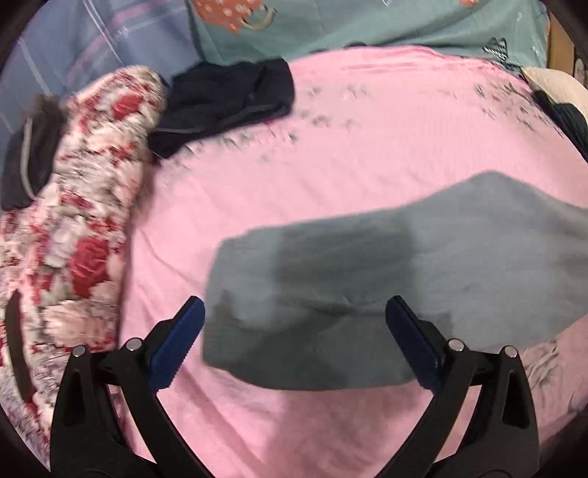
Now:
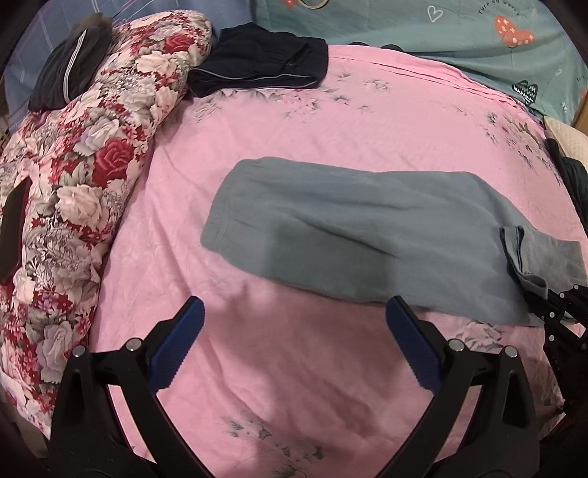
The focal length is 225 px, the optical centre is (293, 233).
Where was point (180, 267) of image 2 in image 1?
[193, 378]
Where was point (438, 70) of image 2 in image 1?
[409, 55]
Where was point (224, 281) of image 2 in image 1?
[246, 390]
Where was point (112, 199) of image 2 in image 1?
[102, 306]
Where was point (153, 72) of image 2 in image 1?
[107, 149]
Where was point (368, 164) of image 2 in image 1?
[376, 197]
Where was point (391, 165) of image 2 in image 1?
[403, 190]
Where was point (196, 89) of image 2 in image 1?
[160, 152]
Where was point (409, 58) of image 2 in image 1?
[377, 51]
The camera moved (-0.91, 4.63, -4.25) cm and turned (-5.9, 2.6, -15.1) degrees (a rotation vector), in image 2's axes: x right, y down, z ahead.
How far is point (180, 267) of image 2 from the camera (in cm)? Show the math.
Same point in image 1: (193, 378)
Lens distortion: too large to triangulate
Estimated depth ≈ 19.1 cm
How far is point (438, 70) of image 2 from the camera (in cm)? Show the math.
Same point in image 1: (409, 55)
Lens distortion: too large to triangulate
Estimated depth ≈ 34.4 cm
